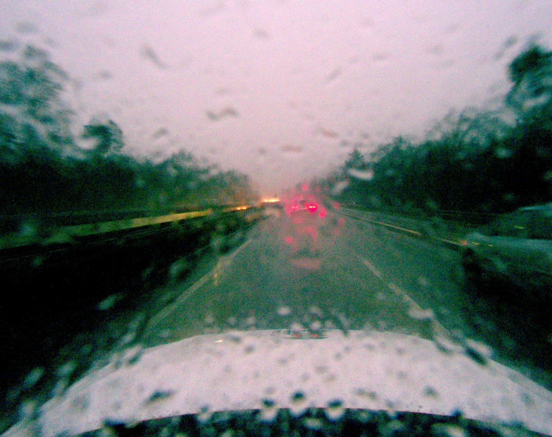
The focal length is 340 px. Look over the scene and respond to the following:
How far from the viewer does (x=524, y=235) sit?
4692 mm

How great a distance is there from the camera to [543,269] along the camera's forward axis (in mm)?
4363

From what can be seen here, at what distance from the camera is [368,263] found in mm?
8060

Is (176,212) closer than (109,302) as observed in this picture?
No

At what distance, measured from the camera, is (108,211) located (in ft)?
26.6

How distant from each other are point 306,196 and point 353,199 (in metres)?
36.5

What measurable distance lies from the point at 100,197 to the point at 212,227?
5825 mm

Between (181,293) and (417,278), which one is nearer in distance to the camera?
(181,293)

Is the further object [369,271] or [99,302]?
[369,271]

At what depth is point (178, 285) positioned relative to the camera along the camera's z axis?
256 inches

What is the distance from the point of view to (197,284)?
258 inches

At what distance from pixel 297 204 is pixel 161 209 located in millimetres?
13678

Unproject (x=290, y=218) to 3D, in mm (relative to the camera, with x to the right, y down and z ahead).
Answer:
(992, -36, 22840)

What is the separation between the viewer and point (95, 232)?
24.0 ft

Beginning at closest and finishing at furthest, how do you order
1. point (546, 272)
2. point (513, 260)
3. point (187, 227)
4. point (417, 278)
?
point (546, 272) < point (513, 260) < point (417, 278) < point (187, 227)

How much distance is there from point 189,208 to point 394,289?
27.3ft

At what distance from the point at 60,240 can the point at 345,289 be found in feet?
16.4

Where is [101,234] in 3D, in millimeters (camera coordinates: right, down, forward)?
(-3611, 308, 7400)

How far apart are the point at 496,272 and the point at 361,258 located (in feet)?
11.9

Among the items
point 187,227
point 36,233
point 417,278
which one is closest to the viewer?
point 36,233

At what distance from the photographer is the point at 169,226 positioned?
998 cm

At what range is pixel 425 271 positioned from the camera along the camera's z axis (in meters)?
7.09

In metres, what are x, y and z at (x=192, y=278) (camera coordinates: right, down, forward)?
(-1.65, 1.16, 7.02)
